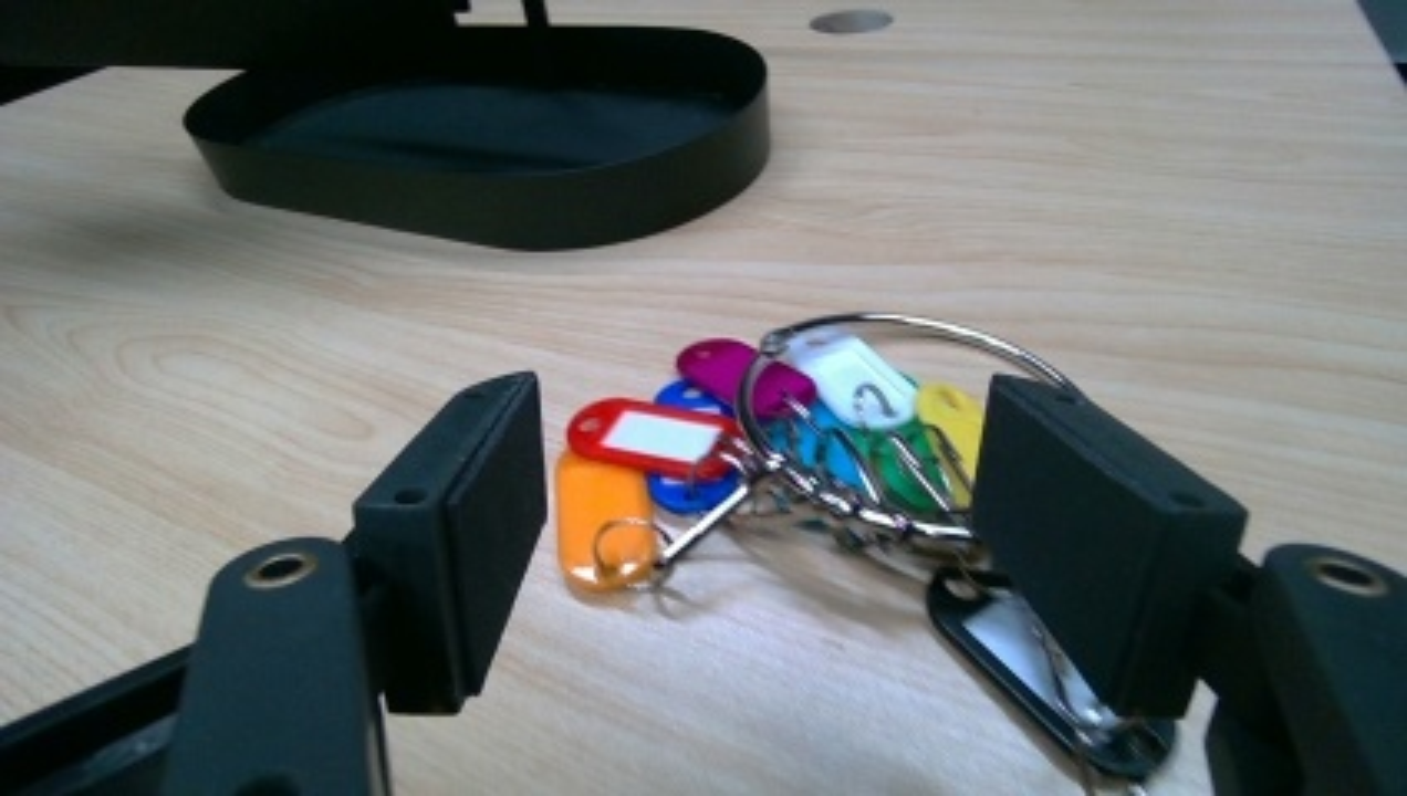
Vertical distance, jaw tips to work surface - 0.051 metres
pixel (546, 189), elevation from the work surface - 0.024 metres
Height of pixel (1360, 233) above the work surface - 0.000 metres
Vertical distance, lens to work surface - 0.132 metres
